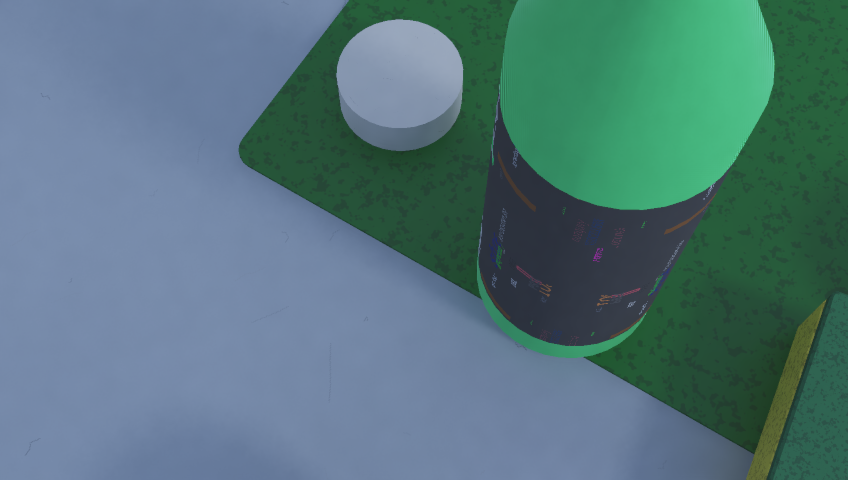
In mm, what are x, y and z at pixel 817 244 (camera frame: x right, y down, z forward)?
(156, 2, 424)

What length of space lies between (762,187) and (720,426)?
0.102 metres

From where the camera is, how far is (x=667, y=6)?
0.766 ft

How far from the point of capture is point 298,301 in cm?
41.5

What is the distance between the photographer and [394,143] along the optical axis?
0.434m

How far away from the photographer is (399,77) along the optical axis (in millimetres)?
431

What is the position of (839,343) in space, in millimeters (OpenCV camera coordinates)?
(142, 35, 367)

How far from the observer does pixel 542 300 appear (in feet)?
1.173

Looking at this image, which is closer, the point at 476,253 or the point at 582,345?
the point at 582,345

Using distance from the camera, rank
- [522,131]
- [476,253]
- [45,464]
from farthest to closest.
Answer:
1. [476,253]
2. [45,464]
3. [522,131]

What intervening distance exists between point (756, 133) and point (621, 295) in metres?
0.138

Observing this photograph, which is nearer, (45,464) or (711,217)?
(45,464)

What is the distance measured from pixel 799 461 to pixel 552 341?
0.093 meters

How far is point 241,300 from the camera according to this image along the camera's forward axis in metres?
0.415

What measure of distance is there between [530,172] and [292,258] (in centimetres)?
15.7

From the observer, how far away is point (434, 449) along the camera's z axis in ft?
1.289

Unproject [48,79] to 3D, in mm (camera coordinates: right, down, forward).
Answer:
(-159, -68, 455)

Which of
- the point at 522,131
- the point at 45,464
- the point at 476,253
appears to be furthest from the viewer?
the point at 476,253

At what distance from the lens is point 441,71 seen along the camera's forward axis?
0.432 meters

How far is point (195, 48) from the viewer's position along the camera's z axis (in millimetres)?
461

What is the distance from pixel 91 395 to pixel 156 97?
129mm

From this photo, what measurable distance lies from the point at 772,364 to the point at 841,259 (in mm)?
54

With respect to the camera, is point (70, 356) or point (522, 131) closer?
point (522, 131)
